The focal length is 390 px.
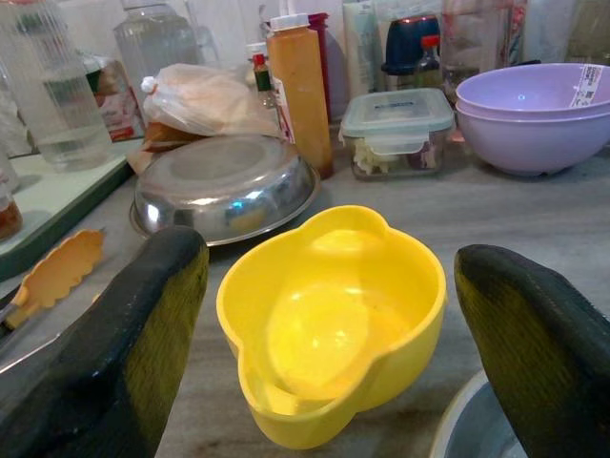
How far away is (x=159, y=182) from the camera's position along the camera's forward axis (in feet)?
1.117

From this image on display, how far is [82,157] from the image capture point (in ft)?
1.740

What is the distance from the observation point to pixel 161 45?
64.2cm

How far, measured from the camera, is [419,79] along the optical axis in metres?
0.518

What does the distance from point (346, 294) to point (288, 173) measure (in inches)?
5.71

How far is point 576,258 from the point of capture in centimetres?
25.4

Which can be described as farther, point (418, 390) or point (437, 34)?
point (437, 34)

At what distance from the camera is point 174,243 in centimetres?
8.7

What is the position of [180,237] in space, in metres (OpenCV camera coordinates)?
(-0.029, 0.002, 0.090)

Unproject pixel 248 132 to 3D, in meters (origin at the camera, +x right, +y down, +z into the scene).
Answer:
(-0.063, -0.100, 0.415)

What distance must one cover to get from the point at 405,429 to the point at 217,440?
0.086m

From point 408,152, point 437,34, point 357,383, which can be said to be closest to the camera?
point 357,383

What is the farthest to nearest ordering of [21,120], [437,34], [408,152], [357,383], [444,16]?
[21,120] > [437,34] > [444,16] > [408,152] > [357,383]

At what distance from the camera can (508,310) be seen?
2.99 inches

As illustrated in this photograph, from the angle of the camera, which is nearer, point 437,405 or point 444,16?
point 437,405

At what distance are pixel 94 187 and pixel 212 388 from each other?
357 mm

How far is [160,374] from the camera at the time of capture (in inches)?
2.79

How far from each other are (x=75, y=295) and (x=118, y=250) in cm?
6.3

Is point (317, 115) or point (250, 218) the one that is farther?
point (317, 115)

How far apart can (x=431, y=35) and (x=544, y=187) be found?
275 millimetres

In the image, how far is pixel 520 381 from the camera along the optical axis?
7.4 cm

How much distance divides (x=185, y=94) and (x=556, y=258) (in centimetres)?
36.6

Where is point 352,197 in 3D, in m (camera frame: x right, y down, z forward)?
(0.042, -0.028, 0.378)
